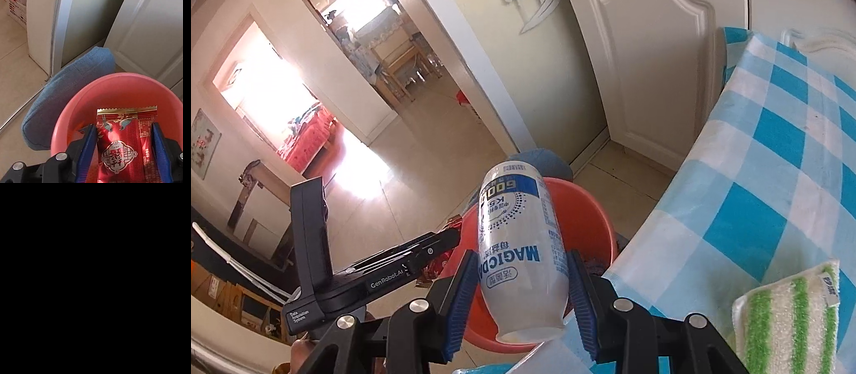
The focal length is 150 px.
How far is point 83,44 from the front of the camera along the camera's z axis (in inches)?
30.56

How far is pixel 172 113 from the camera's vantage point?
24.0 cm

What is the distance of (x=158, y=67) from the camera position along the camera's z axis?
2.086ft

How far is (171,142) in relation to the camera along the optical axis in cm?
8.2

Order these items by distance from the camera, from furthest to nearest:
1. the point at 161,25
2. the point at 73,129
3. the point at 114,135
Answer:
the point at 161,25, the point at 73,129, the point at 114,135

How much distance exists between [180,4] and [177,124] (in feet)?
1.40

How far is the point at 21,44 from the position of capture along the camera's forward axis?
0.86 meters

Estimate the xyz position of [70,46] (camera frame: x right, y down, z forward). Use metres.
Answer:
(-0.105, -0.203, 0.681)

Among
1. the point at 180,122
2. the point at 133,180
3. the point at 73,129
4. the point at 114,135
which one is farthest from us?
the point at 180,122

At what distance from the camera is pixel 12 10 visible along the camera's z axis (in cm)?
90.8

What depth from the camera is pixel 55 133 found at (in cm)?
16.4

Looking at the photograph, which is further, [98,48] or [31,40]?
[31,40]

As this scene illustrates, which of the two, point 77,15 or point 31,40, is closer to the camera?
point 77,15

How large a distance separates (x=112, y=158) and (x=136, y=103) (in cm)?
18.9

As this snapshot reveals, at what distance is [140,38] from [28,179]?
2.126ft

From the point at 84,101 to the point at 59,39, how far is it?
40.2 cm

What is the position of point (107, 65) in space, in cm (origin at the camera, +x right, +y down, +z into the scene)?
(3.3, -5.3, 30.9)

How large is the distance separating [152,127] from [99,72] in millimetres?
193

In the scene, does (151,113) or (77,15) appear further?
(77,15)

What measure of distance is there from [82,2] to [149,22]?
27.5 cm

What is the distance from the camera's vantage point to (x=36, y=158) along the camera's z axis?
1.928ft

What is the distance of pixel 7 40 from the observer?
0.85m

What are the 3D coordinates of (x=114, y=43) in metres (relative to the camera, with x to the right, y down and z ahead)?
(0.109, -0.235, 0.720)
